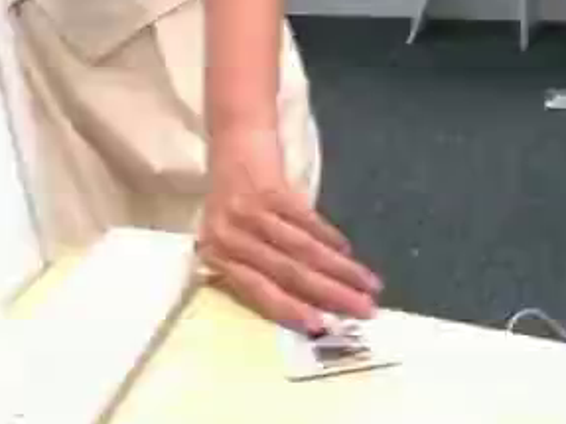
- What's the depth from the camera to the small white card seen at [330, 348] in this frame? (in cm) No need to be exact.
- 42 centimetres.
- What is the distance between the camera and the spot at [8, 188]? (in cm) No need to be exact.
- 45 centimetres.
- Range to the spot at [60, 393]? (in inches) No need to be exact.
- 15 inches.
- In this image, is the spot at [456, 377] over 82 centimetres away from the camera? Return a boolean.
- False
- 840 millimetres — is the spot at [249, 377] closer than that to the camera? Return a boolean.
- True
